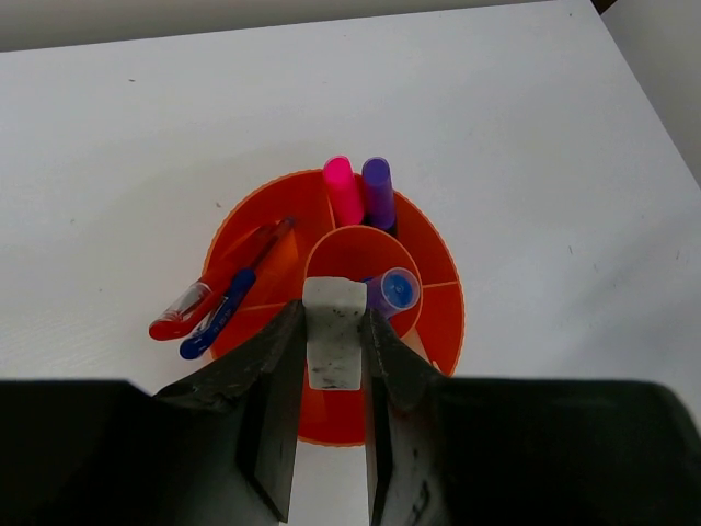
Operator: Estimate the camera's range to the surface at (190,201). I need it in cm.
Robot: Close to 30.6 centimetres.
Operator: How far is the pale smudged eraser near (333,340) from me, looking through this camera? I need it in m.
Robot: I'd say 0.153 metres.
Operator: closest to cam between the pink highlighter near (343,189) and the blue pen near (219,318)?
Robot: The blue pen sits closer.
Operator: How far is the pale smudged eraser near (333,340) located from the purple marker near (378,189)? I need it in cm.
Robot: About 10.6 centimetres apart.
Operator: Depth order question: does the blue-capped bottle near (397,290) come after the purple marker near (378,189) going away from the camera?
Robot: no
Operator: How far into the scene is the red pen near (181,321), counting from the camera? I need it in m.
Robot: I'd estimate 0.160 metres.
